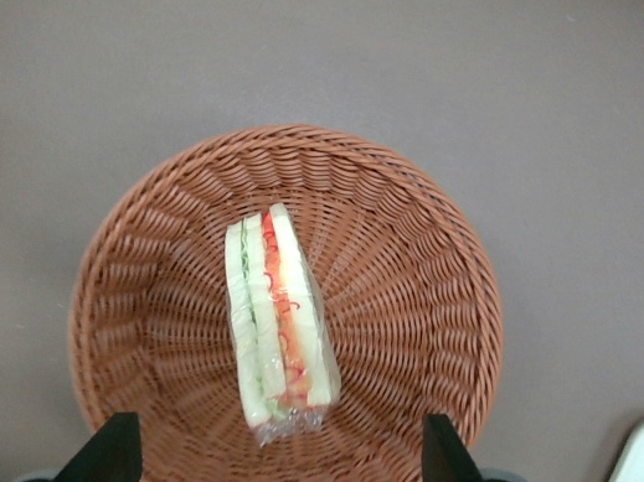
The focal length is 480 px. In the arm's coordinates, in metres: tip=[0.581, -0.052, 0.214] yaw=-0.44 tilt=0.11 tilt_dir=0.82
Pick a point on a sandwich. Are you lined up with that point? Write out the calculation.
Sandwich: pixel (278, 324)
Where the gripper would land: (291, 353)
Offset right in the image ≈ -0.007 m
Offset up in the image ≈ 0.014 m
Image right, in the arm's axes = (cos(yaw), sin(yaw)) = (cos(-0.44), sin(-0.44)) = (0.905, -0.426)
Image up, in the arm's axes = (-sin(yaw), cos(yaw)) = (0.426, 0.905)
Move = offset right × image right + offset up × image up = -0.007 × (0.905, -0.426) + 0.014 × (0.426, 0.905) = (0.000, 0.016) m
Goal = tip + move = (0.581, -0.052) + (0.000, 0.016) = (0.581, -0.036) m
Distance to move = √(0.000² + 0.016²) = 0.016 m
Lined up (within 0.02 m)? 0.016 < 0.02, so yes
